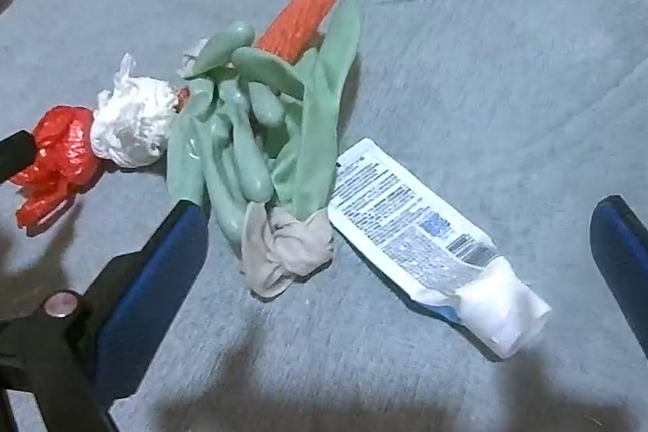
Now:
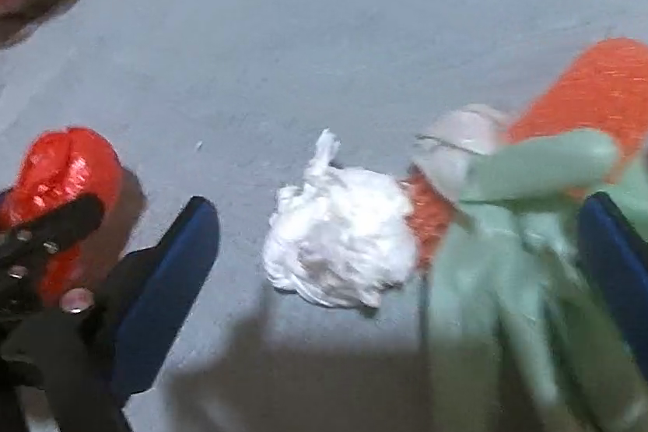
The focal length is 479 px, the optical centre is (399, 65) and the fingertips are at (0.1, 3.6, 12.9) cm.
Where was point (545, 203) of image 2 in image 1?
[227, 72]
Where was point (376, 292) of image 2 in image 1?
[157, 148]
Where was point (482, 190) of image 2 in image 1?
[196, 71]
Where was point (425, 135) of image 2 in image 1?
[185, 57]
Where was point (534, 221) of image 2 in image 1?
[224, 84]
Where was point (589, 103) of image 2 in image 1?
[282, 21]
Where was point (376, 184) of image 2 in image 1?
[158, 86]
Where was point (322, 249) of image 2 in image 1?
[125, 123]
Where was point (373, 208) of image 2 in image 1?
[155, 101]
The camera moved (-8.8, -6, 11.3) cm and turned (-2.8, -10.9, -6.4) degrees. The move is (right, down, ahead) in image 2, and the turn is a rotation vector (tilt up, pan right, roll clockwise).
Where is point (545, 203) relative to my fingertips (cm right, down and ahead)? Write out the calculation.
Same point in image 1: (227, 72)
Lens distortion: too large to triangulate
Depth by eye ≈ 14.3 cm
Right of the camera ≈ 4.7 cm
Down from the camera ≈ 4.4 cm
Offset = (right, down, depth) - fingertips = (4.7, 4.4, 14.3) - (0.1, 3.6, 12.9) = (4.6, 0.8, 1.4) cm
Between the fingers? maybe
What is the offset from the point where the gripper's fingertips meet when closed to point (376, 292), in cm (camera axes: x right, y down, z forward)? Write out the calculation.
Same point in image 1: (157, 148)
Lens distortion: large, but it mostly cancels out here
Corrected for the turn = (157, 148) rotated by (2.8, 10.9, 6.4) degrees = (258, 98)
Disparity in y = 98 - 292 = -194 px
Pixels from centre = 98 - 65 = 33 px
Depth = (focal length × move down - pixels from centre × move ahead) / disparity = (479 × (-6) - 33 × 11.3) / (-194) = (-2874 - 372.9) / (-194) = -3246.9 / (-194) = 16.7 cm
Right of the camera ≈ -0.9 cm
Down from the camera ≈ 8.6 cm
Offset = (right, down, depth) - fingertips = (-0.9, 8.6, 16.7) - (0.1, 3.6, 12.9) = (-1.0, 5.0, 3.8) cm
Between the fingers? no
